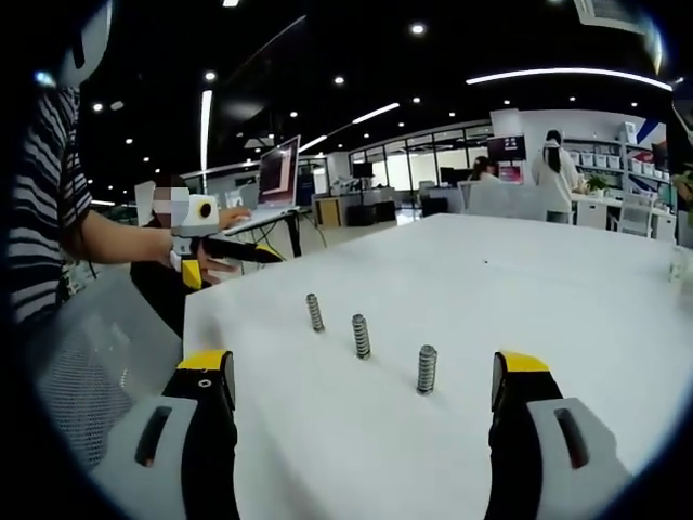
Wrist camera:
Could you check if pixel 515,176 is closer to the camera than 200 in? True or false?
True
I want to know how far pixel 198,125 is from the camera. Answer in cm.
It's about 317.1 cm away.
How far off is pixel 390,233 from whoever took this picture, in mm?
The depth is 880 mm.
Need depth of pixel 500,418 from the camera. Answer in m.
About 0.059 m from the camera.
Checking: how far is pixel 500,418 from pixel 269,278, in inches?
Just about 22.6 in.
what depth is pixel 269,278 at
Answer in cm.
Depth: 56.2 cm.
